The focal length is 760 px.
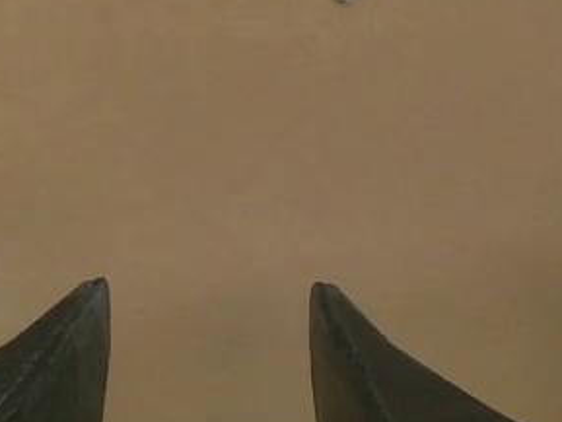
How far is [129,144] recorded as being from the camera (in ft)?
0.849

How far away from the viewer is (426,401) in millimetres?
89

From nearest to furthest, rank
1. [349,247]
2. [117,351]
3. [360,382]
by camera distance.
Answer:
[360,382] < [117,351] < [349,247]

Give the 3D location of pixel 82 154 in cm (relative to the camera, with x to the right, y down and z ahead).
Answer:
(-6.7, -1.9, 25.3)

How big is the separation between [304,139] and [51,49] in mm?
95

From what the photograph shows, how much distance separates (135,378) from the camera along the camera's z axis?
0.815ft

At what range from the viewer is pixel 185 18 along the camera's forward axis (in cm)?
27.3

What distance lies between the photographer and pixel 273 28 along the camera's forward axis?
0.284 m

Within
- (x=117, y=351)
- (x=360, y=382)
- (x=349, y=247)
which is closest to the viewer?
(x=360, y=382)

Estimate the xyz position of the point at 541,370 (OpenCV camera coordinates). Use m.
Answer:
(0.101, 0.062, 0.301)

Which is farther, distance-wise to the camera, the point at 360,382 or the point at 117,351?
the point at 117,351

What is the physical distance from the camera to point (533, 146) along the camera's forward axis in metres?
0.316

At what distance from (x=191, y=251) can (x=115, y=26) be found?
0.273ft

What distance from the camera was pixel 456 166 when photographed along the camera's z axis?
0.990ft

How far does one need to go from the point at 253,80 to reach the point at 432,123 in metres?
0.074

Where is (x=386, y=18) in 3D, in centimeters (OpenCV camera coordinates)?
(4.1, -7.6, 30.2)

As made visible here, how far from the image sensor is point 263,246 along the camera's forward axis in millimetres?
270

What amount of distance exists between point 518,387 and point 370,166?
10.2 centimetres

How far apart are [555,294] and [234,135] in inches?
5.66

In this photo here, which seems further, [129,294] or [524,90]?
[524,90]

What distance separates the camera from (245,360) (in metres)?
0.262

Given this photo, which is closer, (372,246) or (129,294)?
(129,294)

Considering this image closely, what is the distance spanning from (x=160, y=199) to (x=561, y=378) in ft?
0.562
